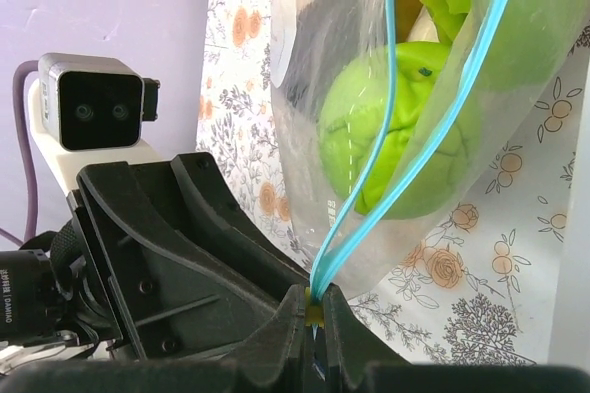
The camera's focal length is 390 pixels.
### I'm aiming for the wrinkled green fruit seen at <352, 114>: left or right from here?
Right.

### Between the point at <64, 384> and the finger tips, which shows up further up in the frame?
The finger tips.

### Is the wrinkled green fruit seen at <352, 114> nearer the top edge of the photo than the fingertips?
Yes.

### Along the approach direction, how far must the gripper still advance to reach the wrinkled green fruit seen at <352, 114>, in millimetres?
64 millimetres.

